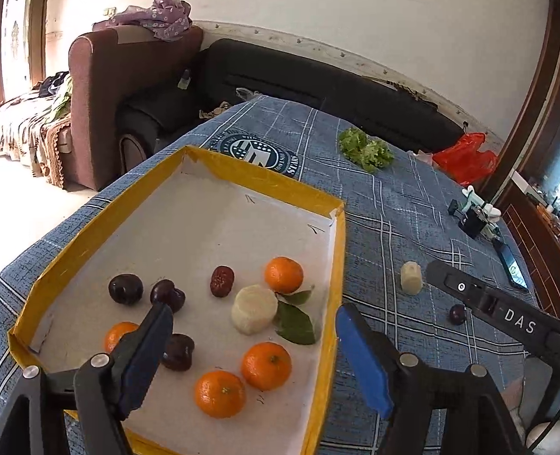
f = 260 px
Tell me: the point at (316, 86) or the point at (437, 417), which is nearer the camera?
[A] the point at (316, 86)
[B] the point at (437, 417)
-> B
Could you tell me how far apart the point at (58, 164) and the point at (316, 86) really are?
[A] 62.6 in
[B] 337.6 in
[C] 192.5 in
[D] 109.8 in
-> A
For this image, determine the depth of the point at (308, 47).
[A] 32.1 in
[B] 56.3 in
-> B
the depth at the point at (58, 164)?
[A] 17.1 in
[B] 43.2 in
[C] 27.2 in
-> B
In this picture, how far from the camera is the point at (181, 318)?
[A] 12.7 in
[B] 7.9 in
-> B
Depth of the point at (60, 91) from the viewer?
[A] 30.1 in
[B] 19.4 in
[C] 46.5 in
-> C
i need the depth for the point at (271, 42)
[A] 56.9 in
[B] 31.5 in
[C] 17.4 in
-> A
